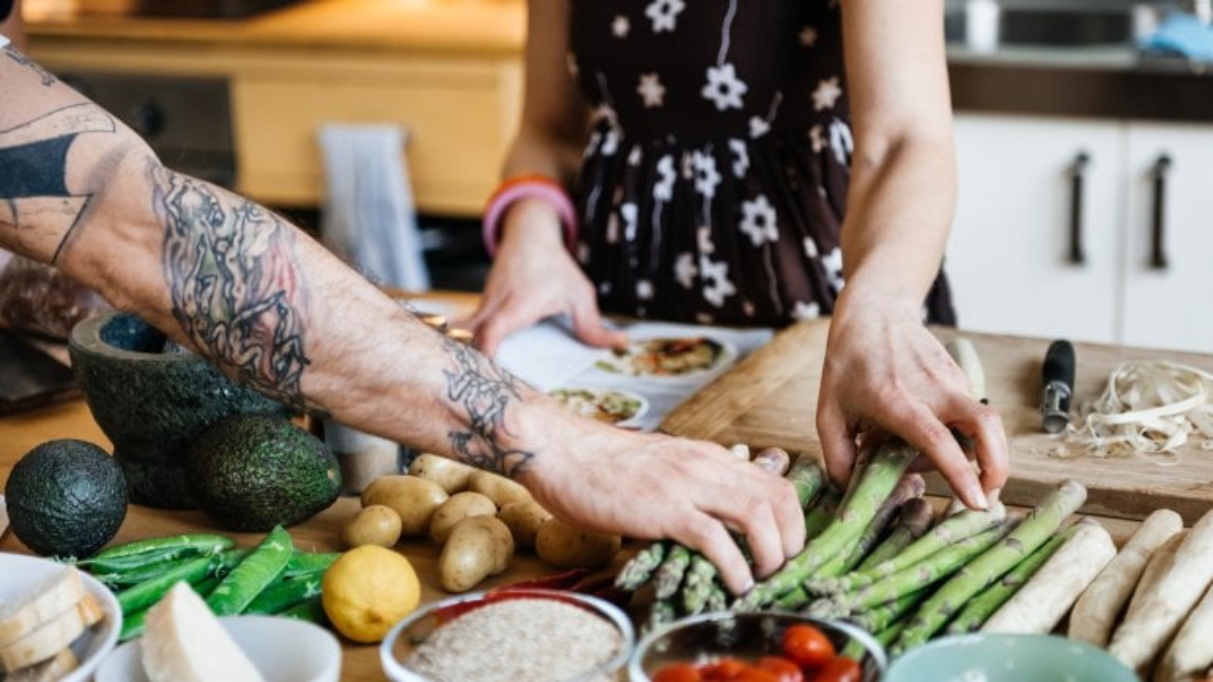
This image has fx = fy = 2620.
(1) Where along the depth axis is the bunch of asparagus @ (x=875, y=556), counting from the camera, in metres?
Solution: ~1.84 m
(2) how long the bunch of asparagus @ (x=875, y=556) is, in metres?
Solution: ~0.32 m
(3) What does the lemon @ (x=369, y=593) measure across, in metres?
Solution: ~0.06 m
(4) Confirm or deny: the white asparagus @ (x=1120, y=580) is wider than 0.056 m.
Solution: no
(5) How far from the white asparagus @ (x=1120, y=580) is the lemon @ (x=369, y=593), in metres?
Solution: ~0.52 m
